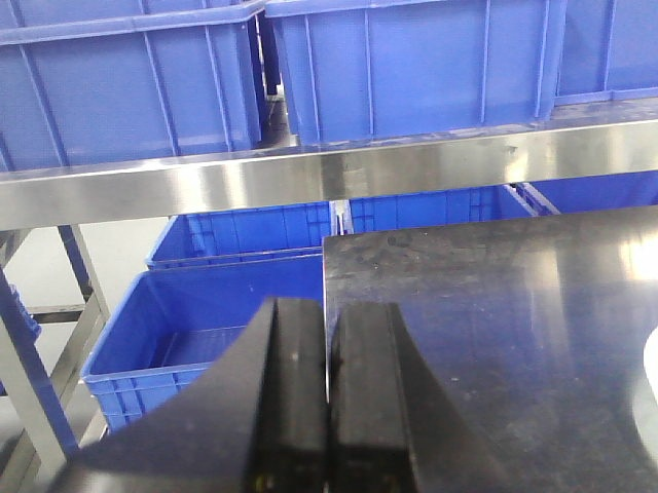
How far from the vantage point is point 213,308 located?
115.3 centimetres

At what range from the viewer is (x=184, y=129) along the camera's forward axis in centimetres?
59.9

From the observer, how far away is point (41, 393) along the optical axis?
769 millimetres

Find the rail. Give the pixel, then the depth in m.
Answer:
(309,180), 0.574 m

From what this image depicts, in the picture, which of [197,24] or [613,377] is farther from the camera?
[197,24]

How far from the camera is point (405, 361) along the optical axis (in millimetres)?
92

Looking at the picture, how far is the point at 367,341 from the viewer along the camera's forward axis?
9.7 centimetres

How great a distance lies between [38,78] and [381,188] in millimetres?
406

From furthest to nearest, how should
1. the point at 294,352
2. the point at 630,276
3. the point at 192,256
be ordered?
the point at 192,256, the point at 630,276, the point at 294,352

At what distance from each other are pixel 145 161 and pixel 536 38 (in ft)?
1.563

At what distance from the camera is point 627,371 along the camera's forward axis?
0.375 metres

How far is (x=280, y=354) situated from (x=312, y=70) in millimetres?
519

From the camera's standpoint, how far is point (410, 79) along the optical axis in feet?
1.946

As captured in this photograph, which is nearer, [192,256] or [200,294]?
[200,294]

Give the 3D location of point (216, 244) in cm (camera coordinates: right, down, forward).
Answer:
(-29.2, 6.2, 148.9)

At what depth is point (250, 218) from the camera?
4.735 feet

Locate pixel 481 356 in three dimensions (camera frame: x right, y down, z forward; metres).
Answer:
(0.131, 0.105, 0.402)

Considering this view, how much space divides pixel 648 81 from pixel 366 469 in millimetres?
791
